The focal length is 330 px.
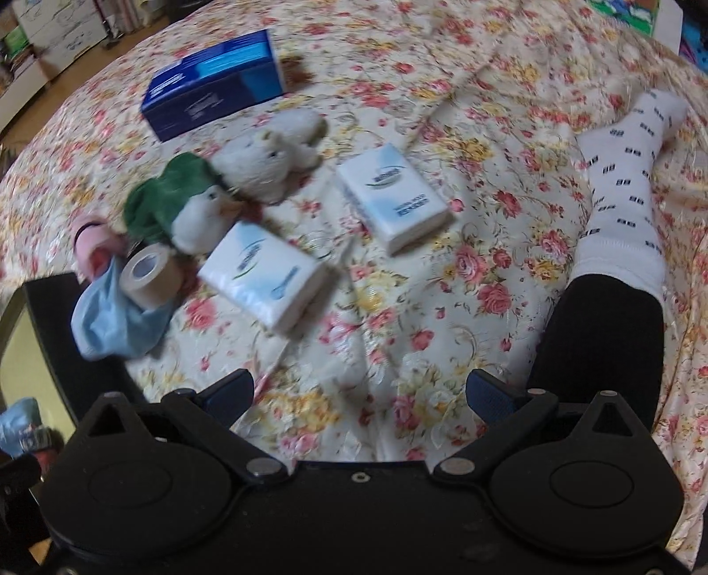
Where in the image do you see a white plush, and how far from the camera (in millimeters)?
(266, 164), 221 millimeters

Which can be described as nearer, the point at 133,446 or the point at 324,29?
the point at 133,446

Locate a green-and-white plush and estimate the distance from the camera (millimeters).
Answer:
[177, 208], 191 millimeters

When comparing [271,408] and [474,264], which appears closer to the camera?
[271,408]

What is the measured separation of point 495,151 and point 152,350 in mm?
338

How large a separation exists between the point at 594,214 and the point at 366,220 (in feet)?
0.687

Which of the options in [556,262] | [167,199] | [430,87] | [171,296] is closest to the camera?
[167,199]

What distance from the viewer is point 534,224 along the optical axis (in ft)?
0.810

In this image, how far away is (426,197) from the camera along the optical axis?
21.4 centimetres

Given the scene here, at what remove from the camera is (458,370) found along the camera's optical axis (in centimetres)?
20.9

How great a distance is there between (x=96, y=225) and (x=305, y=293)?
20.6 centimetres

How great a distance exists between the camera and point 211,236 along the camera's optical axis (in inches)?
8.03

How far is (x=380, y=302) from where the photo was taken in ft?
0.714

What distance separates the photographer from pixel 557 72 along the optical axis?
1.093ft

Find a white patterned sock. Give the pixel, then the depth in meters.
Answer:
(620, 186), 0.235 meters

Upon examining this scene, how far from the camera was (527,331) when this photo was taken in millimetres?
220

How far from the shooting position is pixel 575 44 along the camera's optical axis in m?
0.300

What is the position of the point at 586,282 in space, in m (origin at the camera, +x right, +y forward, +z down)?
(0.165, 0.204, -0.006)

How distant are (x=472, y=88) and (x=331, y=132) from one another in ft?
0.575

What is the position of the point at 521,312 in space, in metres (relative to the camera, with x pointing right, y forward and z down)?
(0.117, 0.223, 0.016)
